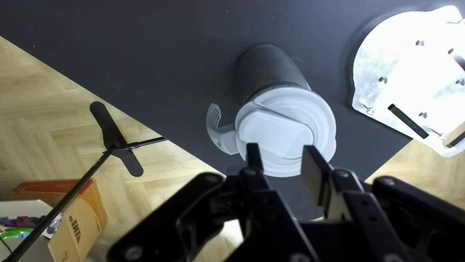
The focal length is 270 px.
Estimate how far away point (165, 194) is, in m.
1.505
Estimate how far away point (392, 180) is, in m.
0.120
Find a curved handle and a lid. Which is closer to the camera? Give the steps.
Curved handle: at (222, 135), depth ~ 25.1 cm
Lid: at (284, 120), depth ~ 22.7 cm
Comparison: 22.7 < 25.1
Answer: lid
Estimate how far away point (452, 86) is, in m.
0.430
